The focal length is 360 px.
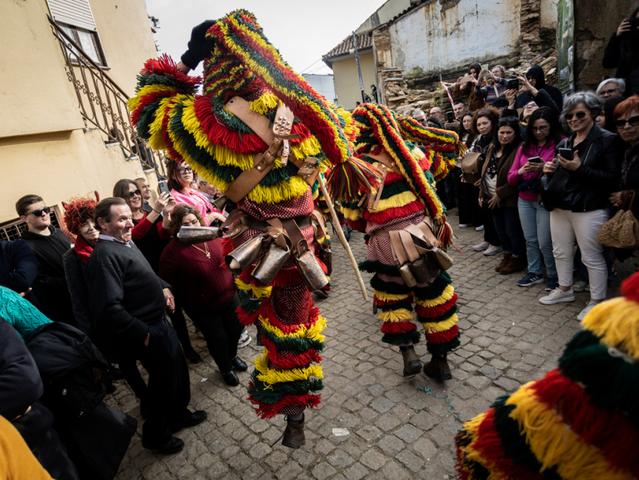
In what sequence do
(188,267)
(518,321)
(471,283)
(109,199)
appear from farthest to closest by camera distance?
(471,283) → (518,321) → (188,267) → (109,199)

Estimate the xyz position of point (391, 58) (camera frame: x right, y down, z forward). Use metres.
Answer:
(3.36, -8.55, 17.29)

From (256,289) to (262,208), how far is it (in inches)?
21.3

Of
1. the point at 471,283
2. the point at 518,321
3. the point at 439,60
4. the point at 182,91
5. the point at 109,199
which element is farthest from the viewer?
the point at 439,60

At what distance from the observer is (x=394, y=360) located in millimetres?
3484

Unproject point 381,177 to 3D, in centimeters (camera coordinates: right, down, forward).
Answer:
(41, -42, 244)

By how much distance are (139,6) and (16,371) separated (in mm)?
12445

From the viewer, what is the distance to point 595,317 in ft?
2.95

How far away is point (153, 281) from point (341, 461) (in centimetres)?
184

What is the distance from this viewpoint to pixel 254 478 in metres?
2.46

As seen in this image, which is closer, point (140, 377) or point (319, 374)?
point (319, 374)

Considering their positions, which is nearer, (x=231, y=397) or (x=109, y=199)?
(x=109, y=199)

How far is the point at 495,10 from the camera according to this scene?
14.6m

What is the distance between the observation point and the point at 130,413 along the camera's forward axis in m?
3.42

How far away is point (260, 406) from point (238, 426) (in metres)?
0.76

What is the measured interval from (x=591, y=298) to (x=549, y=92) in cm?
388

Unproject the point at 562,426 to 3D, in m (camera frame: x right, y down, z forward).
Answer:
(0.61, 0.47, 0.94)

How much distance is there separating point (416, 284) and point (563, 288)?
87.6 inches

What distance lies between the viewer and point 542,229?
4.39m

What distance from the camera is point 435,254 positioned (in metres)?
2.90

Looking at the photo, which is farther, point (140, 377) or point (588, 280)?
point (588, 280)

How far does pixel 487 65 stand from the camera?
14.9 meters

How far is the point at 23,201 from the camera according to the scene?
348 cm
